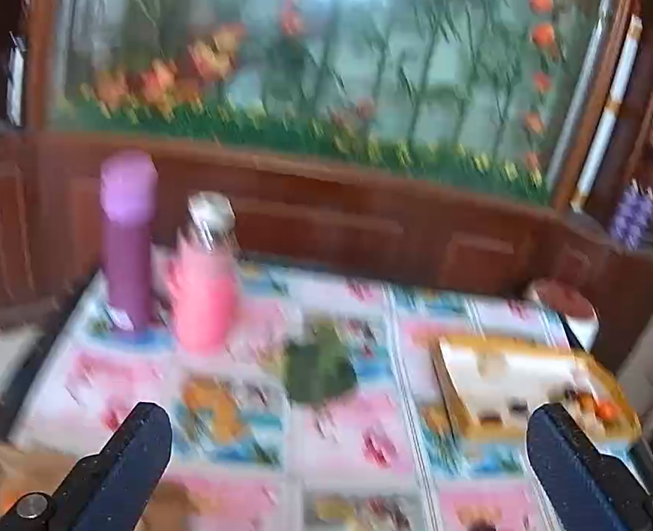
> What depth does the camera see point (64, 106) at? No need to be exact.
1.3m
> Distance of point (291, 275) from the lens? No need to be exact.
0.7m
> What distance is point (641, 244) from the camera at? No need to be exact.
1.4m
